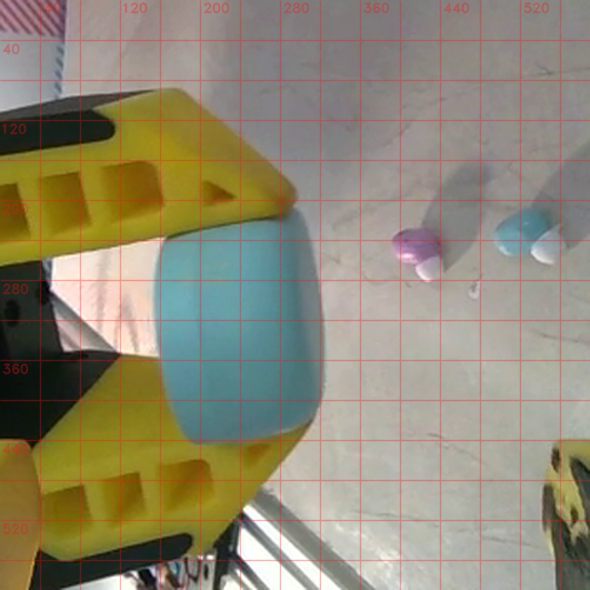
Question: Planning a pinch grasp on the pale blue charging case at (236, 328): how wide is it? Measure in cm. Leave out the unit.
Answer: 3.0

